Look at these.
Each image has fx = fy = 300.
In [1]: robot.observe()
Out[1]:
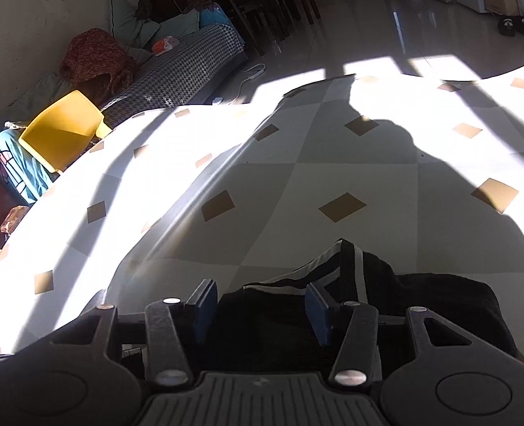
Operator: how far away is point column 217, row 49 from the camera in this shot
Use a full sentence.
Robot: Measured from the camera, point column 217, row 49 is 1638 millimeters away.
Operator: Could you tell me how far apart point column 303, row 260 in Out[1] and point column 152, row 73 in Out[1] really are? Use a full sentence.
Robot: The segment joining point column 303, row 260 in Out[1] and point column 152, row 73 in Out[1] has a length of 1245 millimeters.
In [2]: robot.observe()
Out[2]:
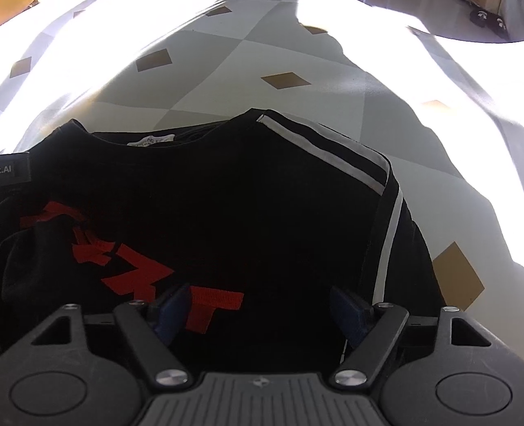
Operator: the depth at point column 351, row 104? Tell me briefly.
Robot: The camera depth at point column 351, row 104 is 270 millimeters.
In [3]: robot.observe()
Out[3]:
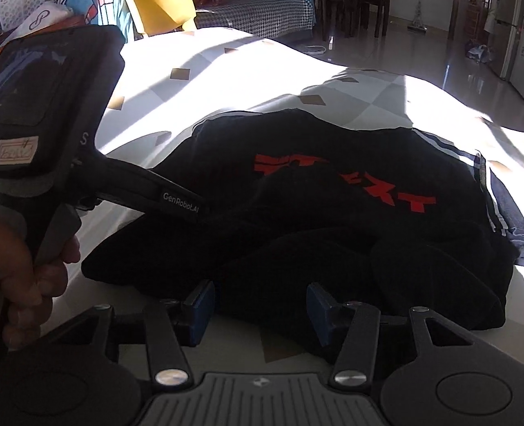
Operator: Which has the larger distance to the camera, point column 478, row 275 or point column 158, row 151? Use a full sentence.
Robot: Comparing point column 158, row 151 and point column 478, row 275, the more distant object is point column 158, row 151.
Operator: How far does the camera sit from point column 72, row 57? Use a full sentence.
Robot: Point column 72, row 57 appears at a camera distance of 101 millimeters.
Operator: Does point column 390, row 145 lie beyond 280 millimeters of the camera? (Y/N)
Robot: Y
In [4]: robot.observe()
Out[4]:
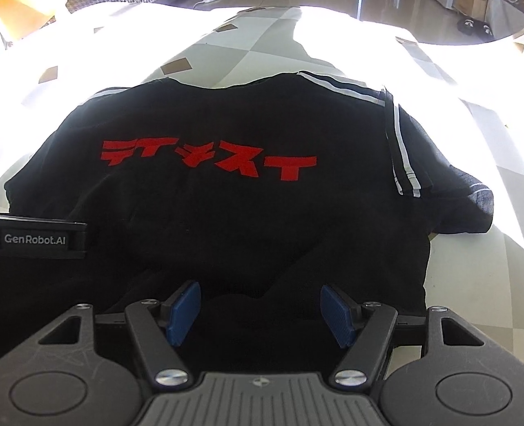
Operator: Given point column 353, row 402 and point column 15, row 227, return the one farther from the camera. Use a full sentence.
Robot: In this photo, of point column 353, row 402 and point column 15, row 227, the more distant one is point column 15, row 227.
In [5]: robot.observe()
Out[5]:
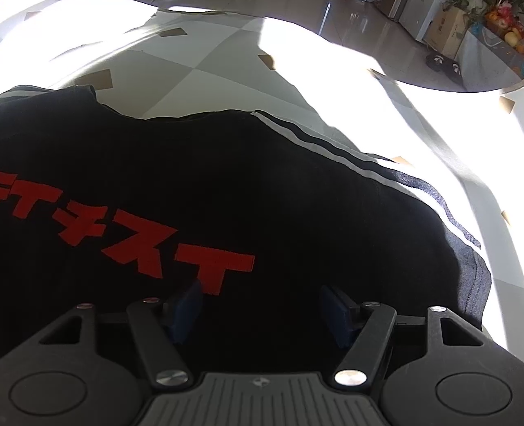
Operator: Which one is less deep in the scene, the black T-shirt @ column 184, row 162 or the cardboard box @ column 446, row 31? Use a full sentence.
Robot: From the camera's viewpoint, the closer of the black T-shirt @ column 184, row 162 and the cardboard box @ column 446, row 31 is the black T-shirt.
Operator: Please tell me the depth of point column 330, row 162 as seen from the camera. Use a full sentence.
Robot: The z-distance from the camera to point column 330, row 162 is 234 millimeters.
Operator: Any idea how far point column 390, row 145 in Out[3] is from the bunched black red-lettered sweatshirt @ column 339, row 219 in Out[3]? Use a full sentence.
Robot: The segment joining point column 390, row 145 in Out[3] and the bunched black red-lettered sweatshirt @ column 339, row 219 in Out[3] has a length of 177 millimeters.
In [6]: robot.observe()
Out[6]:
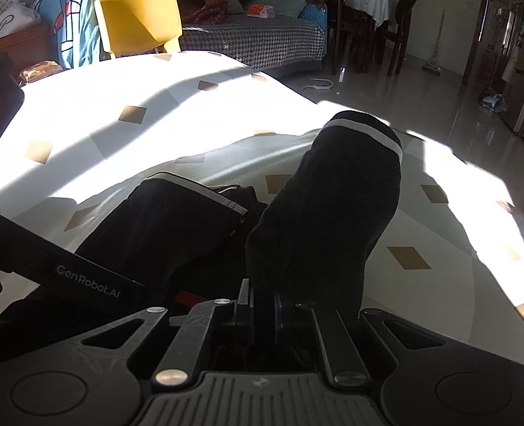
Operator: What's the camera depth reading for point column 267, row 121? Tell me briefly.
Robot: The camera depth at point column 267, row 121 is 601 millimeters.
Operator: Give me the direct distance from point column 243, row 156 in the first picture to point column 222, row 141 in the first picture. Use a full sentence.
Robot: The actual distance between point column 243, row 156 in the first picture and point column 222, row 141 in the first picture is close to 201 millimeters.
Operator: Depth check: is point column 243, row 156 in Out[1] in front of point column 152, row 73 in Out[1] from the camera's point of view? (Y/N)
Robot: Y
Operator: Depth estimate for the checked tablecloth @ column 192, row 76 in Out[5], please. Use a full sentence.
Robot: The checked tablecloth @ column 192, row 76 in Out[5] sits 332 millimeters from the camera.
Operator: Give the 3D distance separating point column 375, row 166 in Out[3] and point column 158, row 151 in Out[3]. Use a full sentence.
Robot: The distance of point column 375, row 166 in Out[3] from point column 158, row 151 in Out[3] is about 320 millimeters.
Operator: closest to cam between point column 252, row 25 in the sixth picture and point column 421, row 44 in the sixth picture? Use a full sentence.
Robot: When point column 252, row 25 in the sixth picture and point column 421, row 44 in the sixth picture are compared by distance to the camera, the closer is point column 252, row 25 in the sixth picture.
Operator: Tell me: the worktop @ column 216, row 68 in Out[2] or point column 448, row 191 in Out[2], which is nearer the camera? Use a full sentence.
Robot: Between the worktop @ column 216, row 68 in Out[2] and point column 448, row 191 in Out[2], the one more in the foreground is point column 448, row 191 in Out[2].
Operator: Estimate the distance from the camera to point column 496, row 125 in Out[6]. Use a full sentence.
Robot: The range from the camera to point column 496, row 125 in Out[6] is 2060 millimeters.
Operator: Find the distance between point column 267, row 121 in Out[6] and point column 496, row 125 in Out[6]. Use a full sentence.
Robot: Point column 267, row 121 in Out[6] and point column 496, row 125 in Out[6] sit about 2631 millimeters from each other.
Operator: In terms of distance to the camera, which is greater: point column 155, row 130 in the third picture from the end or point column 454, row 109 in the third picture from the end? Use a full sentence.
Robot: When point column 155, row 130 in the third picture from the end and point column 454, row 109 in the third picture from the end are compared by camera distance, the farther is point column 454, row 109 in the third picture from the end.
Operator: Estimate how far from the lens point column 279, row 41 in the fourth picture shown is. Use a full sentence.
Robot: Measured from the camera, point column 279, row 41 in the fourth picture shown is 482 millimeters away.
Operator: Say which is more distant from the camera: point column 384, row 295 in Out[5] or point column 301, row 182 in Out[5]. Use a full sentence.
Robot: Between point column 384, row 295 in Out[5] and point column 301, row 182 in Out[5], the object deeper in the scene is point column 301, row 182 in Out[5].
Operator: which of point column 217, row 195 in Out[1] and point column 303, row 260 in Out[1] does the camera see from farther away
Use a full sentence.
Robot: As for point column 217, row 195 in Out[1] and point column 303, row 260 in Out[1], the farther away is point column 217, row 195 in Out[1].
